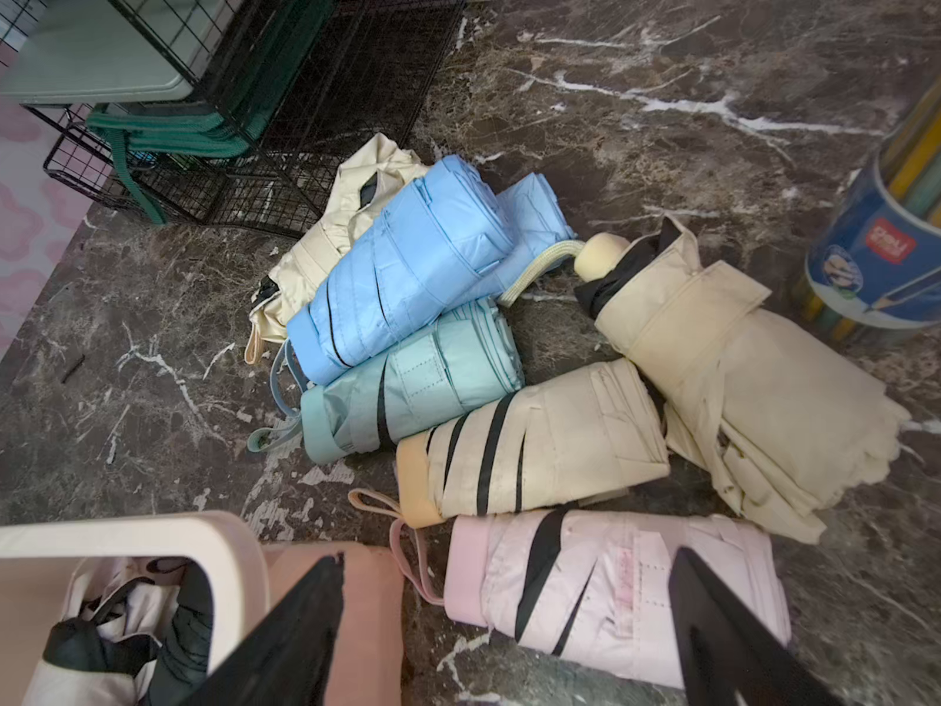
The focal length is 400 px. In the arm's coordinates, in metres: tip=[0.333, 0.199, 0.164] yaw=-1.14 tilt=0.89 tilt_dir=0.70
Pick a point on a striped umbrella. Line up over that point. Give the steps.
Striped umbrella: pixel (534, 439)
Going straight down, the gripper lands at: (568, 555)
Error right in the picture ≈ -0.013 m
Error up in the picture ≈ 0.052 m
Picture right, in the arm's axes = (cos(yaw), sin(yaw)) = (cos(-1.14), sin(-1.14)) = (0.418, -0.909)
Picture up, in the arm's axes = (-sin(yaw), cos(yaw)) = (0.909, 0.418)
Move = error right * picture right + error up * picture up = -0.013 * (0.418, -0.909) + 0.052 * (0.909, 0.418) = (0.042, 0.034) m
New position = tip + move = (0.333, 0.199) + (0.042, 0.034) = (0.375, 0.233) m
Length of the move = sqrt(0.042^2 + 0.034^2) = 0.054 m
Lined up to begin with (within 0.02 m)? 0.054 >= 0.02, so no
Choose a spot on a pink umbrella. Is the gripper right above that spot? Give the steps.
Pink umbrella: pixel (628, 586)
Going straight down, the gripper lands at: (568, 555)
Error right in the picture ≈ 0.027 m
Error up in the picture ≈ -0.011 m
Picture right, in the arm's axes = (cos(yaw), sin(yaw)) = (cos(-1.14), sin(-1.14)) = (0.418, -0.909)
Picture up, in the arm's axes = (-sin(yaw), cos(yaw)) = (0.909, 0.418)
Move = error right * picture right + error up * picture up = 0.027 * (0.418, -0.909) + (-0.011) * (0.909, 0.418) = (0.001, -0.029) m
New position = tip + move = (0.333, 0.199) + (0.001, -0.029) = (0.334, 0.170) m
Length of the move = sqrt(0.001^2 + (-0.029)^2) = 0.029 m
Lined up (within 0.02 m)? 0.029 >= 0.02, so no
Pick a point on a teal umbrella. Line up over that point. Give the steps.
Teal umbrella: pixel (414, 378)
Going straight down, the gripper lands at: (568, 555)
Error right in the picture ≈ -0.089 m
Error up in the picture ≈ 0.092 m
Picture right, in the arm's axes = (cos(yaw), sin(yaw)) = (cos(-1.14), sin(-1.14)) = (0.418, -0.909)
Picture up, in the arm's axes = (-sin(yaw), cos(yaw)) = (0.909, 0.418)
Move = error right * picture right + error up * picture up = -0.089 * (0.418, -0.909) + 0.092 * (0.909, 0.418) = (0.046, 0.119) m
New position = tip + move = (0.333, 0.199) + (0.046, 0.119) = (0.379, 0.318) m
Length of the move = sqrt(0.046^2 + 0.119^2) = 0.128 m
Lined up to begin with (within 0.02 m)? 0.128 >= 0.02, so no
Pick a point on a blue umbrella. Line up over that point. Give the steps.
Blue umbrella: pixel (414, 269)
Going straight down, the gripper lands at: (568, 555)
Error right in the picture ≈ -0.075 m
Error up in the picture ≈ 0.142 m
Picture right, in the arm's axes = (cos(yaw), sin(yaw)) = (cos(-1.14), sin(-1.14)) = (0.418, -0.909)
Picture up, in the arm's axes = (-sin(yaw), cos(yaw)) = (0.909, 0.418)
Move = error right * picture right + error up * picture up = -0.075 * (0.418, -0.909) + 0.142 * (0.909, 0.418) = (0.098, 0.128) m
New position = tip + move = (0.333, 0.199) + (0.098, 0.128) = (0.431, 0.327) m
Length of the move = sqrt(0.098^2 + 0.128^2) = 0.161 m
Lined up to begin with (within 0.02 m)? 0.161 >= 0.02, so no
